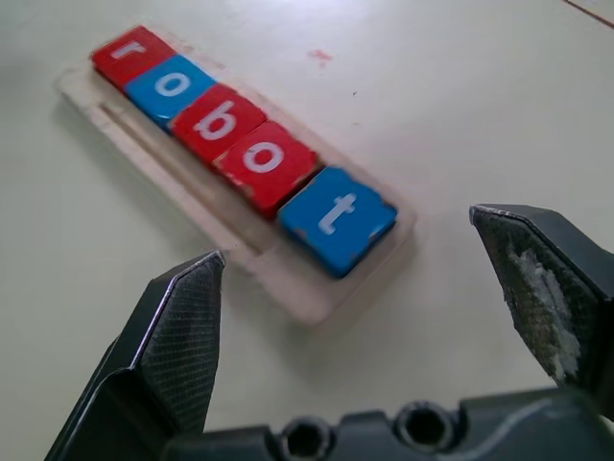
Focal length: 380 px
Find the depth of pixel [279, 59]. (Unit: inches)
6.9 inches
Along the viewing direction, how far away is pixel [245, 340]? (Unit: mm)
115 millimetres
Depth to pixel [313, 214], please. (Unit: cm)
12.1 centimetres
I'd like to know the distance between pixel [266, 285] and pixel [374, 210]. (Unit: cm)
4.2 centimetres
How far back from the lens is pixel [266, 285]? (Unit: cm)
12.0 centimetres
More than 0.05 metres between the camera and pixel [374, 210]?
Yes
